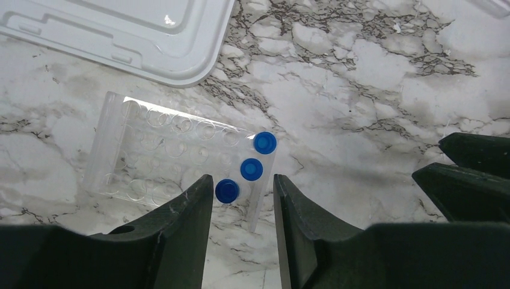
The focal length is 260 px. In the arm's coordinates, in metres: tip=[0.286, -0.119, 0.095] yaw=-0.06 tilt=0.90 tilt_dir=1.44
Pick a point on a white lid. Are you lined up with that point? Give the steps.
White lid: at (154, 38)
Spot straight below the gripper: (244, 180)
Error right in the image: about -0.071 m
Error up in the image: about 0.109 m
Image right, in the arm's axes = (cos(yaw), sin(yaw)) = (cos(-0.06), sin(-0.06)) = (0.998, -0.060)
Image up, in the arm's axes = (-sin(yaw), cos(yaw)) = (0.060, 0.998)
Move = error right * image right + error up * image up = -0.071 * (0.998, -0.060) + 0.109 * (0.060, 0.998) = (-0.064, 0.113) m
Goal = tip + move = (0.286, -0.119) + (-0.064, 0.113) = (0.222, -0.006) m
Length of the move = sqrt((-0.064)^2 + 0.113^2) = 0.130 m
Lined up (within 0.02 m)? 0.130 >= 0.02, so no
